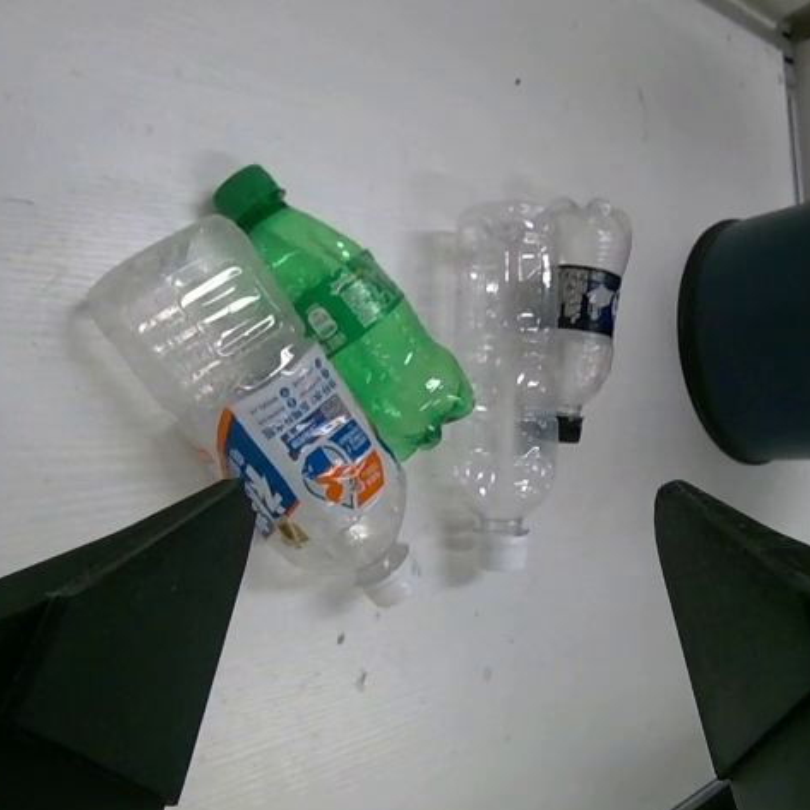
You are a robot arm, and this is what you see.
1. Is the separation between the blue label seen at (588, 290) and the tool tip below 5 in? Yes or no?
no
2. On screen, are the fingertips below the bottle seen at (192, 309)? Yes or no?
yes
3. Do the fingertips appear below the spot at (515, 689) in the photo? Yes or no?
no
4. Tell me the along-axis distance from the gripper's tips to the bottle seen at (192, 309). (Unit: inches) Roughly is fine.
5
